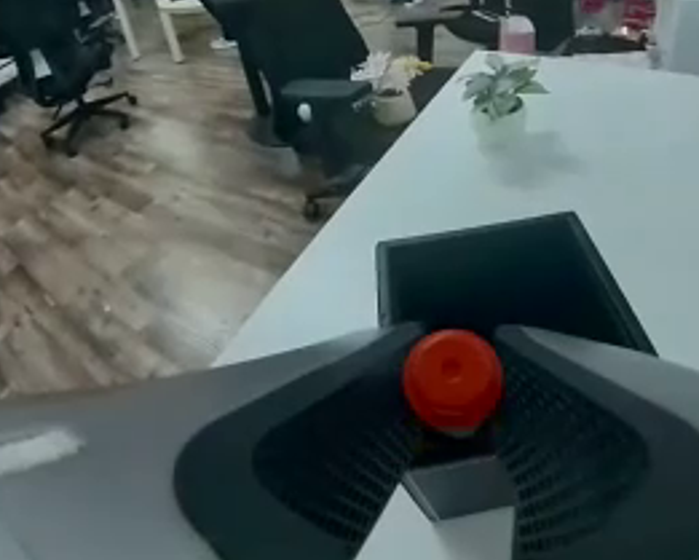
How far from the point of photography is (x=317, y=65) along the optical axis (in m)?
1.21

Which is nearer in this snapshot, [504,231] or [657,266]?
[504,231]

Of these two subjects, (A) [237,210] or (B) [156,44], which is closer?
(A) [237,210]

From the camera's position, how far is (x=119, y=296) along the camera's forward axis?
59.79 inches

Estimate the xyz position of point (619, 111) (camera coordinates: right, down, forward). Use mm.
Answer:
(317, -185, 377)

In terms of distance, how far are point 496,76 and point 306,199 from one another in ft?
4.06

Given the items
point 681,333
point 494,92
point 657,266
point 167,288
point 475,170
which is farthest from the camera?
point 167,288

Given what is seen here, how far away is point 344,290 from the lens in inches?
12.77

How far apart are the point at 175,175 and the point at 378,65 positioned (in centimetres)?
136.0

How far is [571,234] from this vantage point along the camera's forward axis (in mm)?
159

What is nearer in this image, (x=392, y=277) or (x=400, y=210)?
(x=392, y=277)

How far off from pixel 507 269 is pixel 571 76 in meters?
0.45

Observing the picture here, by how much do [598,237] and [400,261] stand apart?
8.18 inches

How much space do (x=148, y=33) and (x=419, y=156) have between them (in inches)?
194.98

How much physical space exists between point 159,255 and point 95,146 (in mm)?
1277

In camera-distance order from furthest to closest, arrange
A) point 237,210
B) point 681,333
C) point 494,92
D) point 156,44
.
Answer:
point 156,44
point 237,210
point 494,92
point 681,333

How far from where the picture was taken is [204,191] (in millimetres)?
1813

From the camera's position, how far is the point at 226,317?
4.492 feet

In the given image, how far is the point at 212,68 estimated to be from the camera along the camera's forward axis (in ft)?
9.29

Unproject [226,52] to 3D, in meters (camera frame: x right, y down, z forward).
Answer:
(-1.108, -1.759, 3.028)

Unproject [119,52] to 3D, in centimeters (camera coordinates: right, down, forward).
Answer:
(-250.7, -207.6, 366.3)

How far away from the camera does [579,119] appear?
384mm

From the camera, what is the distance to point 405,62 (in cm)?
94.7
